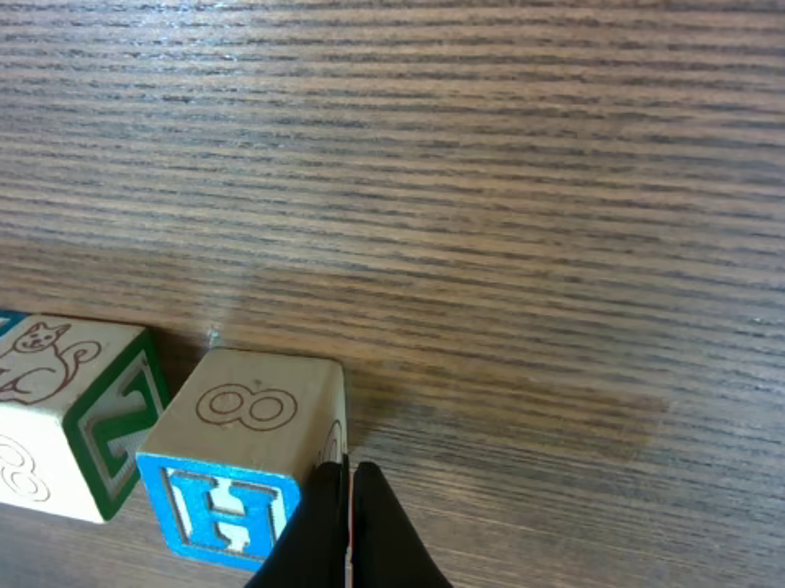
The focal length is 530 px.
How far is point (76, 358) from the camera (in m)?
0.104
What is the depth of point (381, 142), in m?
0.084
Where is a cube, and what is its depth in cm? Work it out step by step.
Position in the image: (251, 427)
Edge pixels: (169, 546), (309, 358)
Apparent size = sqrt((309 - 169)**2 + (546 - 358)**2) = 234 px
Actual size ~ 4.4 cm
Distance = focal length * actual size / apparent size = 530 * 4.4 / 234 = 10.0 cm
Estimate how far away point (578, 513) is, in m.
0.115
